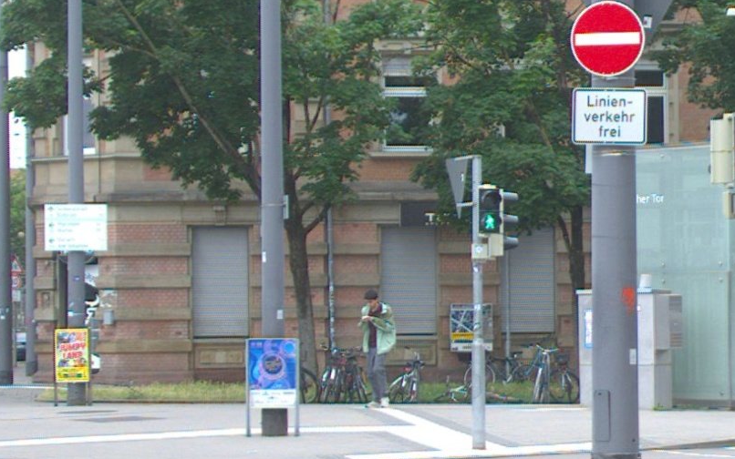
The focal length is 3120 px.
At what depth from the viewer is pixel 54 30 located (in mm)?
57147

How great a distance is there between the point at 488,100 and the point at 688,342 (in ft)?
47.8

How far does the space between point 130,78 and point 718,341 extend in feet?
53.3

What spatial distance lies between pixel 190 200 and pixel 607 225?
10.4m

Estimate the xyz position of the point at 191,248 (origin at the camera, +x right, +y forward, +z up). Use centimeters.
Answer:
(-374, 6687, -41)

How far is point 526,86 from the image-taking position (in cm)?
6156

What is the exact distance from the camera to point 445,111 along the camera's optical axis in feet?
232

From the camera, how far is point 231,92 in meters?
58.7

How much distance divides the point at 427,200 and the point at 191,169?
5106 mm

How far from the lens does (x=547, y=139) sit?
6020cm

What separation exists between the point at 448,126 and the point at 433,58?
6.32m

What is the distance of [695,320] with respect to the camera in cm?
4723

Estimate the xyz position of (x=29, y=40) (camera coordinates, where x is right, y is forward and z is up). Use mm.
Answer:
(-6170, 57768, 3438)

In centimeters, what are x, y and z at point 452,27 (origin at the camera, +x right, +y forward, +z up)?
(173, 6357, 407)

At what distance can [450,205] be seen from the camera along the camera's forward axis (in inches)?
2650

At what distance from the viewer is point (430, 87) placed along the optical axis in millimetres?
67724

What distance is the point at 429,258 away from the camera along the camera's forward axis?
67.6m
